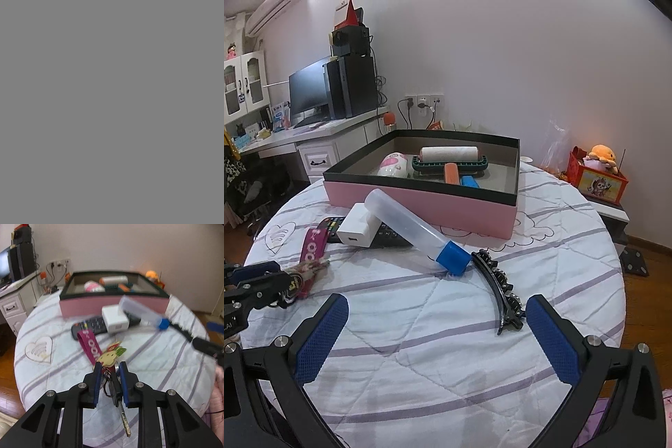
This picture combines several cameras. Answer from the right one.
What distance separates the monitor seen at (309, 90) from the blue cap seen at (454, 258)?
A: 347.8cm B: 75.9cm C: 162.5cm

C: 162.5cm

So which is further, the point at (292, 154) or the white charger seen at (357, 231)?
A: the white charger seen at (357, 231) B: the point at (292, 154)

B: the point at (292, 154)

Compared with the blue cap seen at (454, 258), is the lint roller seen at (450, 155) closer to the camera?
A: No B: Yes

A: No

Between the black remote seen at (388, 238) and the black hair clip seen at (499, 289), what's the distance?
A: 3.3cm B: 13.2cm C: 6.6cm

B: 13.2cm

nearer the camera? the black hair clip seen at (499, 289) or the black remote seen at (388, 238)
A: the black remote B: the black hair clip

B: the black hair clip

How far would I have to move to get from the white charger seen at (357, 231) to the point at (361, 131) in a straight line?
A: 102.2cm B: 52.8cm

A: 102.2cm

Measure how much further back the point at (264, 195) is relative to the red toy box seen at (598, 179).
A: 55.7cm B: 25.6cm

B: 25.6cm

Would you say the pink box seen at (418, 204) lies more than 11cm from where the camera is?
A: Yes B: No

A: Yes

